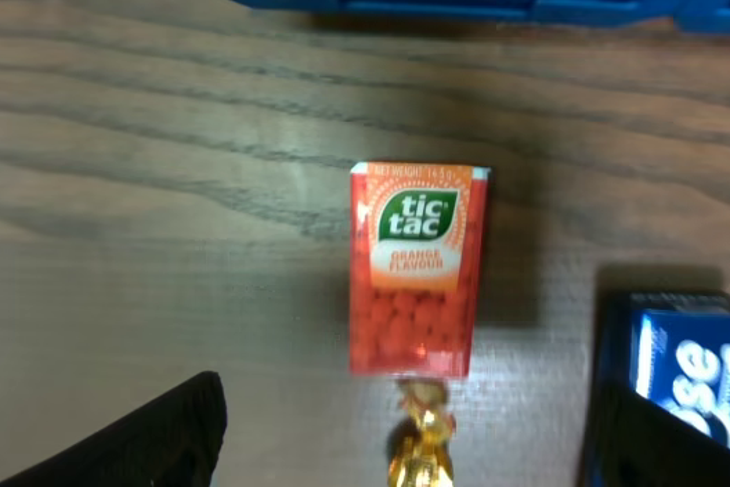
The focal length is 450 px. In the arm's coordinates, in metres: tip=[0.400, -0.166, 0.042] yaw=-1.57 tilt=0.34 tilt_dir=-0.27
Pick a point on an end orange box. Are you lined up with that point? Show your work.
End orange box: at (419, 266)
Spot straight below the gripper: (395, 341)
Gap right in the image: about 0.007 m
Gap up in the image: about 0.023 m
Image right, in the arm's axes = (cos(yaw), sin(yaw)) = (cos(-1.57), sin(-1.57)) = (0.001, -1.000)
Image up, in the arm's axes = (-sin(yaw), cos(yaw)) = (1.000, 0.001)
Move = gap right * image right + gap up * image up = 0.007 * (0.001, -1.000) + 0.023 * (1.000, 0.001) = (0.023, -0.007) m
New position = tip + move = (0.400, -0.166) + (0.023, -0.007) = (0.423, -0.173) m
Distance to move = sqrt(0.023^2 + (-0.007)^2) = 0.024 m
Lined up (within 0.02 m)? 0.024 >= 0.02, so no
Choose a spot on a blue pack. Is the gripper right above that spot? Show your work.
Blue pack: at (685, 370)
Spot straight below the gripper: (395, 341)
Gap right in the image: about 0.081 m
Gap up in the image: about -0.005 m
Image right, in the arm's axes = (cos(yaw), sin(yaw)) = (cos(-1.57), sin(-1.57)) = (0.001, -1.000)
Image up, in the arm's axes = (-sin(yaw), cos(yaw)) = (1.000, 0.001)
Move = gap right * image right + gap up * image up = 0.081 * (0.001, -1.000) + (-0.005) * (1.000, 0.001) = (-0.005, -0.081) m
New position = tip + move = (0.400, -0.166) + (-0.005, -0.081) = (0.395, -0.247) m
Distance to move = sqrt((-0.005)^2 + (-0.081)^2) = 0.081 m
Lined up (within 0.02 m)? 0.081 >= 0.02, so no
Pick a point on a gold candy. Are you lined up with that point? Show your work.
Gold candy: at (425, 439)
Spot straight below the gripper: (395, 341)
Gap right in the image: about 0.010 m
Gap up in the image: about -0.037 m
Image right, in the arm's axes = (cos(yaw), sin(yaw)) = (cos(-1.57), sin(-1.57)) = (0.001, -1.000)
Image up, in the arm's axes = (-sin(yaw), cos(yaw)) = (1.000, 0.001)
Move = gap right * image right + gap up * image up = 0.010 * (0.001, -1.000) + (-0.037) * (1.000, 0.001) = (-0.037, -0.010) m
New position = tip + move = (0.400, -0.166) + (-0.037, -0.010) = (0.363, -0.176) m
Distance to move = sqrt((-0.037)^2 + (-0.010)^2) = 0.038 m
Lined up (within 0.02 m)? 0.038 >= 0.02, so no
